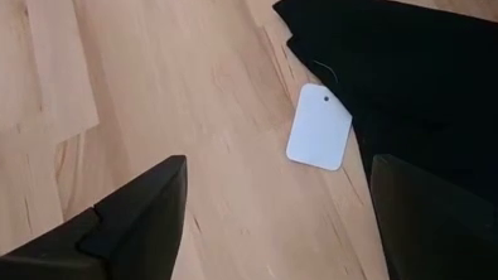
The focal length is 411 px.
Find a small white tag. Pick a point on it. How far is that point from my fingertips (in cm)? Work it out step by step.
Where the fingertips would meet: pixel (287, 172), depth: about 10.9 cm
Small white tag: pixel (320, 127), depth: about 26.3 cm
Forward = object depth - fingertip depth = 26.3 - 10.9 = 15.4 cm
Right of the fingertips: about 3.6 cm
Down from the fingertips: about -0.2 cm
Straight-line distance = sqrt(forward^2 + right^2 + down^2) = sqrt(15.4^2 + 3.6^2 + (-0.2)^2) = 15.8 cm
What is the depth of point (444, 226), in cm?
7.6
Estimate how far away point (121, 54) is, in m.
0.33
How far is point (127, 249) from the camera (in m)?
0.07
